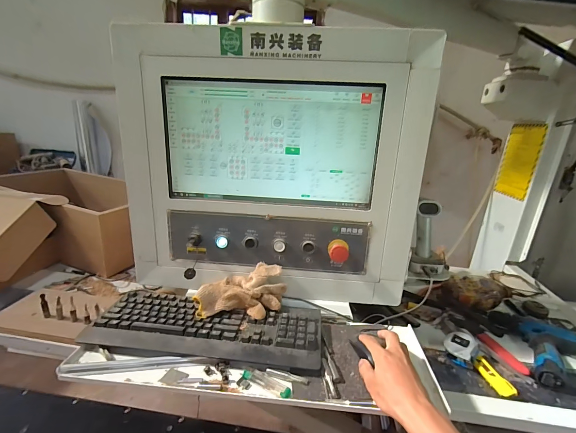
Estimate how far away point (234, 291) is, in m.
0.603
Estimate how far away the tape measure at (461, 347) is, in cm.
68.6
